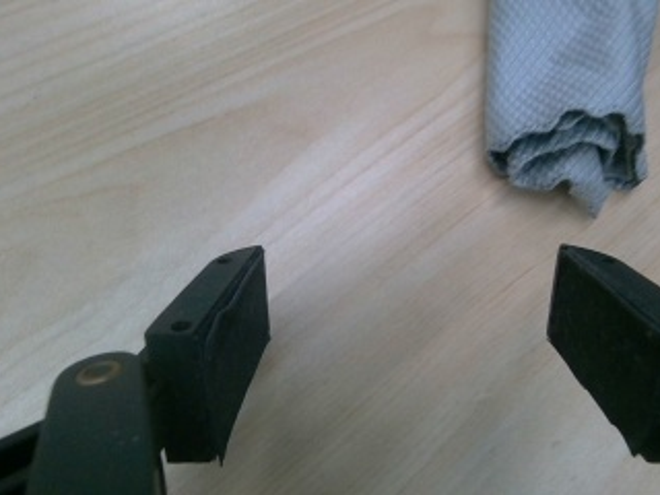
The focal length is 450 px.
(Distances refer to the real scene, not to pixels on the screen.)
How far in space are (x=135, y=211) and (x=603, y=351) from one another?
0.395 feet

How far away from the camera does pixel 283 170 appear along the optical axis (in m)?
0.140

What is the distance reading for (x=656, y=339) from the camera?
6.1 centimetres

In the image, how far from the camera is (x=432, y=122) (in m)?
0.151

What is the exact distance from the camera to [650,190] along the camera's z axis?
15.4 cm

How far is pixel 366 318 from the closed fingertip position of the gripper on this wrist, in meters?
0.022

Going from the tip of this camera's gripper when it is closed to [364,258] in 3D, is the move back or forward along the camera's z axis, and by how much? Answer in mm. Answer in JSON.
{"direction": "forward", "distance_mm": 22}

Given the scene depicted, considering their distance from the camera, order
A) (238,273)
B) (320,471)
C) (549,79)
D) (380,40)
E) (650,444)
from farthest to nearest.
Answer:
(380,40), (549,79), (320,471), (238,273), (650,444)

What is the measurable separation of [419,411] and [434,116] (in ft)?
0.315

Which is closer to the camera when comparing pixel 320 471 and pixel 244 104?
pixel 320 471

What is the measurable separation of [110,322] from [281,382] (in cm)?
4.7

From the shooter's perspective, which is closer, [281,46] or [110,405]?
[110,405]

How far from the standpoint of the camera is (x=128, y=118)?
0.139m

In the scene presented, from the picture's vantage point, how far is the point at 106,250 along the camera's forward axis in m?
0.127

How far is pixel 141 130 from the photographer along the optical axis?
13.8 centimetres

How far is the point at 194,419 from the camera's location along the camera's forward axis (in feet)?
0.239

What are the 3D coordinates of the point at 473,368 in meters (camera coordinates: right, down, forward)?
(0.042, 0.035, 0.128)

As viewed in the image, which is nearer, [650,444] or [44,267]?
[650,444]

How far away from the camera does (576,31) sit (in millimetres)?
143

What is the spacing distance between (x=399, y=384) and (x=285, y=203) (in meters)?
0.062

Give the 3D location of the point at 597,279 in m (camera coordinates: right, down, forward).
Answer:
(0.048, 0.006, 0.076)

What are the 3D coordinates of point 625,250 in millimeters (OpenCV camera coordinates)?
(101, 1, 145)

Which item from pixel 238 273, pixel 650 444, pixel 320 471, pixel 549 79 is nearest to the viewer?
pixel 650 444

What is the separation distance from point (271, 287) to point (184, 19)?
0.095 meters

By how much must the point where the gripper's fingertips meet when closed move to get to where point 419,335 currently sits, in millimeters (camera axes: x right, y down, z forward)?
(8, 18, 17)

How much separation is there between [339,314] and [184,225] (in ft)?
0.167

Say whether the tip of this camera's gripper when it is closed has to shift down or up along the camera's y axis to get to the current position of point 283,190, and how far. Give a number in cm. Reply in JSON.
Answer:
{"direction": "up", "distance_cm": 2.5}
